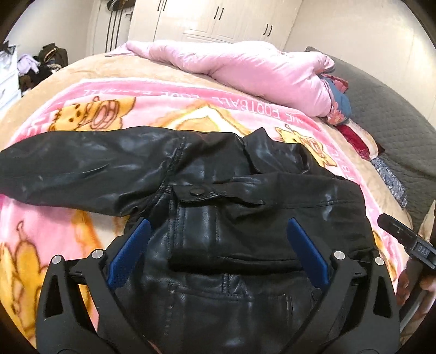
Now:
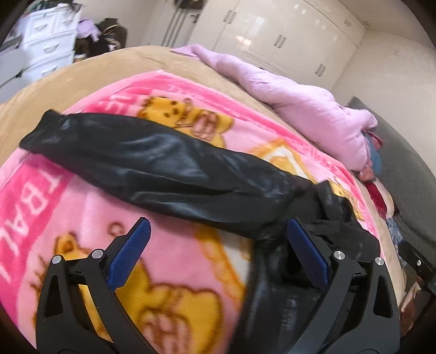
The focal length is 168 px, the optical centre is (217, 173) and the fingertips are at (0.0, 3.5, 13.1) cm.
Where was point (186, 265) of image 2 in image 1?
[62, 249]
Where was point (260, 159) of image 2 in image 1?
[150, 127]
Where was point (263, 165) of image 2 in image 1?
[153, 132]
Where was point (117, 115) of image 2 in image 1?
[32, 137]
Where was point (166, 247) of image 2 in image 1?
[50, 234]
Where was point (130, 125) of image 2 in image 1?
[35, 141]
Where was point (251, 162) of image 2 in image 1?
[138, 134]
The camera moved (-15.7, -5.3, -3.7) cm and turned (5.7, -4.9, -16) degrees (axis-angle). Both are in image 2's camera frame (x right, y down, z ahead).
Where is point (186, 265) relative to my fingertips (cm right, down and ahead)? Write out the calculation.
Match in image 1: (62, 249)
Lens distortion: too large to triangulate
Depth ~ 16.3 cm
Right of the camera ~ -3.4 cm
Down from the camera ~ 10.2 cm
Offset = (right, down, depth) - fingertips = (-3.4, 10.2, 16.3) - (0.0, 3.5, 13.1) = (-3.4, 6.7, 3.2) cm
Between the fingers? no
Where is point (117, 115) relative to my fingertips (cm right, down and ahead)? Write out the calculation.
Match in image 1: (32, 137)
Lens distortion: too large to triangulate
Depth ~ 23.8 cm
Right of the camera ~ -17.1 cm
Down from the camera ~ -9.9 cm
Offset = (right, down, depth) - fingertips = (-17.1, -9.9, 23.8) - (0.0, 3.5, 13.1) = (-17.1, -13.4, 10.7) cm
Between the fingers? no
